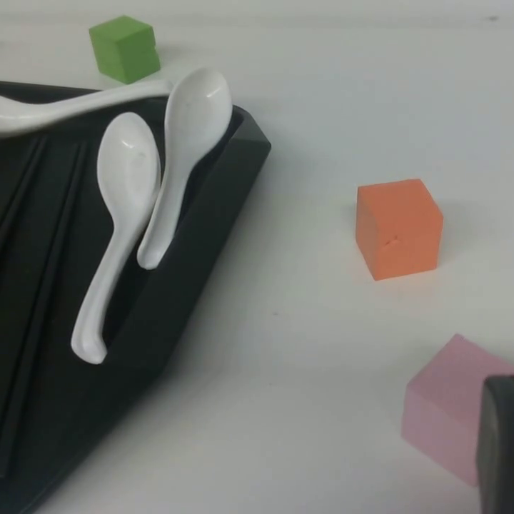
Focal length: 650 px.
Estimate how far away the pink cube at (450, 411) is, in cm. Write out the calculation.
True size ≈ 4.9 cm
Edge pixels: (432, 458), (478, 346)
Size in pixels = √((478 − 432)² + (458 − 346)²) = 121 px
Depth = focal length × true size ÷ size in pixels = 650 × 4.9 ÷ 121 = 26.3 cm
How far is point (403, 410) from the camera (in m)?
0.284
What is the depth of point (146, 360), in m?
0.276
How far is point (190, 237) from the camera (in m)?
0.334
